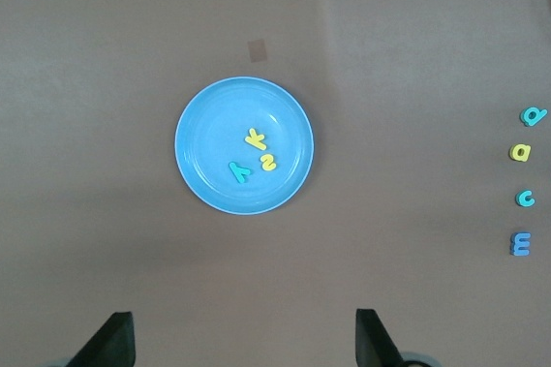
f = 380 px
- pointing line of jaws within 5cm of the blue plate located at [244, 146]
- No.
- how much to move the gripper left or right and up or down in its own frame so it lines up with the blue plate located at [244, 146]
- Left by 28mm; up by 70mm.
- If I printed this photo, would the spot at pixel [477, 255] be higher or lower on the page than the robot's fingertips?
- Higher.
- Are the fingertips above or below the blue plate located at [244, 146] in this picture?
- Below.
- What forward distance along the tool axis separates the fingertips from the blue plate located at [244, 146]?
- 397mm.
